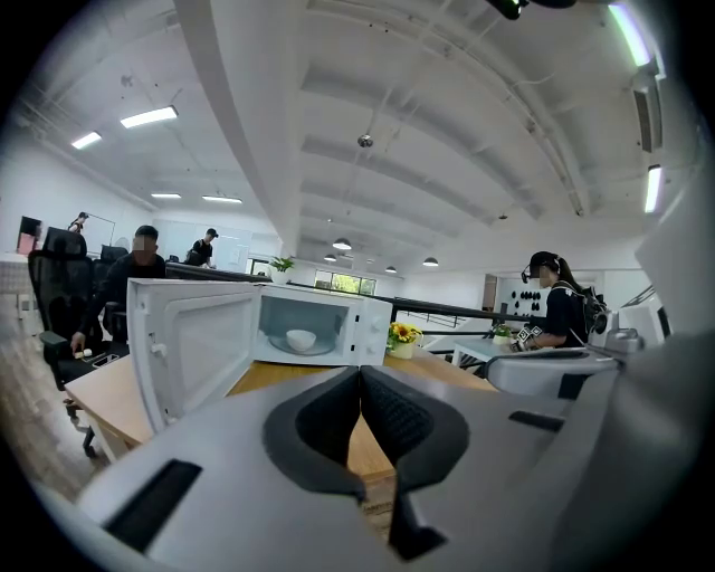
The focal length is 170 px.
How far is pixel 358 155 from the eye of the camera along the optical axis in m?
2.818

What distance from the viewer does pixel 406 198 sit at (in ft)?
13.073

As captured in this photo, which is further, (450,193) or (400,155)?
(450,193)

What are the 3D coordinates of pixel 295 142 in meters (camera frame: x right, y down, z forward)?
(-1.099, -2.524, 2.329)

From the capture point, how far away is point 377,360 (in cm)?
55.2

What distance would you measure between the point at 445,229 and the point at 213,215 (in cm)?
724.4

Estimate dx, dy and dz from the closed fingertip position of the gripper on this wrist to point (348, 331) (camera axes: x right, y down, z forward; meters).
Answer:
(-0.042, 0.099, 0.443)

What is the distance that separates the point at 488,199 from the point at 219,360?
499.0 centimetres

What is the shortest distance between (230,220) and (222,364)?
5612 mm

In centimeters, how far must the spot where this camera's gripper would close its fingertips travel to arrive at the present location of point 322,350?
50.3

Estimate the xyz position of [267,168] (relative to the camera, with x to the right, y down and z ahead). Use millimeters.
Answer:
(-1163, -1517, 1753)

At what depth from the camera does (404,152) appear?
2592mm

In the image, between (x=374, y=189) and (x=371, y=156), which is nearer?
(x=371, y=156)

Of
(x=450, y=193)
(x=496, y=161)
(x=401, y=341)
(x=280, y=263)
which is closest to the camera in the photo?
(x=280, y=263)

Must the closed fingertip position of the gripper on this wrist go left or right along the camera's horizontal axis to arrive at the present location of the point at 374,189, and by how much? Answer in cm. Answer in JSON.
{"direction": "right", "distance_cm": 40.1}

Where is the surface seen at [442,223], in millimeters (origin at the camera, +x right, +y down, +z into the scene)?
(2641, -1937, 4764)

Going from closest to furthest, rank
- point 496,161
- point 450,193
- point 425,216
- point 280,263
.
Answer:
point 280,263, point 496,161, point 450,193, point 425,216

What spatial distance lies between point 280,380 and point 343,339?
0.799 feet

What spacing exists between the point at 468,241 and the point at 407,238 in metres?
2.107

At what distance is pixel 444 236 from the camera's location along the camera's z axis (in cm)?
534.9

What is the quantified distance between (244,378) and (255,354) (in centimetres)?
9.5

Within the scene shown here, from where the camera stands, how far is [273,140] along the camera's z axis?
1.549m

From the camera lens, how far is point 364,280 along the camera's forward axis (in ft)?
21.383

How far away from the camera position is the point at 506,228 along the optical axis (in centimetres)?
372.2

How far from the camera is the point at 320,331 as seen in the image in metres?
0.752

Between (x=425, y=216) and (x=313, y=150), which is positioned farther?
(x=425, y=216)

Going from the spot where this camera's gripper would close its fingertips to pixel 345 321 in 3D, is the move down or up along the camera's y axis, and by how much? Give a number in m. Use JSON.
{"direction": "down", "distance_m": 0.069}
